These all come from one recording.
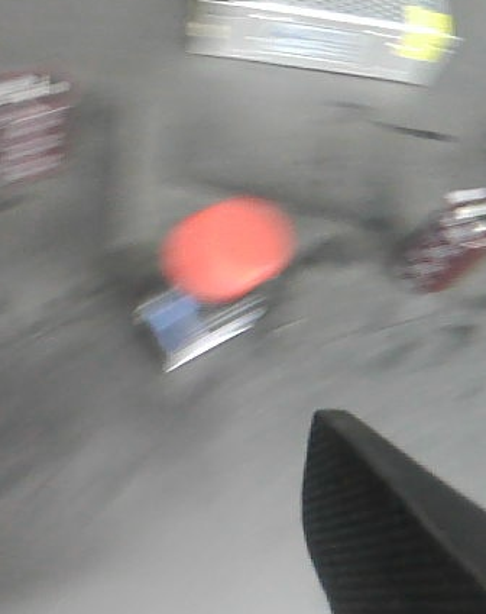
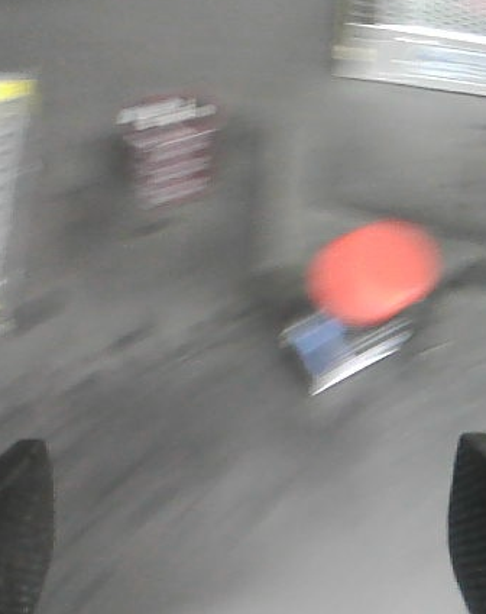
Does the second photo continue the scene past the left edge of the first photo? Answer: yes
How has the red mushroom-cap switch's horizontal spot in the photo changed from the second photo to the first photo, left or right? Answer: left
